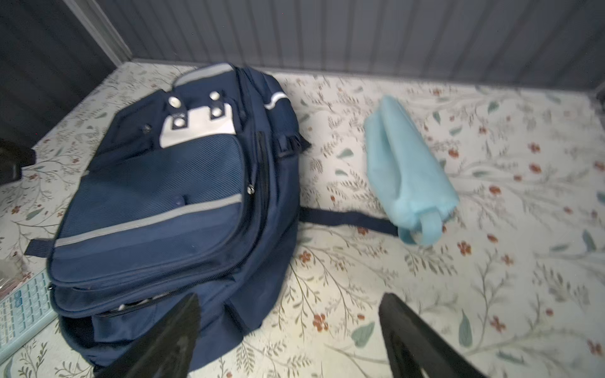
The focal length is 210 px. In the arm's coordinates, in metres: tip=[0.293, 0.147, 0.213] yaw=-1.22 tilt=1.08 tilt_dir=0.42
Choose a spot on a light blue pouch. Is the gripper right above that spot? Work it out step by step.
Light blue pouch: at (410, 184)
Going straight down, the gripper lands at: (308, 327)
Offset right in the picture ≈ 0.134 m
Offset up in the picture ≈ 0.133 m
Picture right, in the arm's axes = (cos(yaw), sin(yaw)) = (cos(-1.22), sin(-1.22)) = (0.344, -0.939)
Picture up, in the arm's axes = (-sin(yaw), cos(yaw)) = (0.939, 0.344)
Move = offset right × picture right + offset up × picture up = 0.134 × (0.344, -0.939) + 0.133 × (0.939, 0.344) = (0.171, -0.080) m
Goal = tip + move = (0.293, 0.147) + (0.171, -0.080) = (0.464, 0.067) m
Length of the move = √(0.171² + (-0.080)²) = 0.189 m
Lined up (within 0.02 m)? 0.189 ≥ 0.02, so no
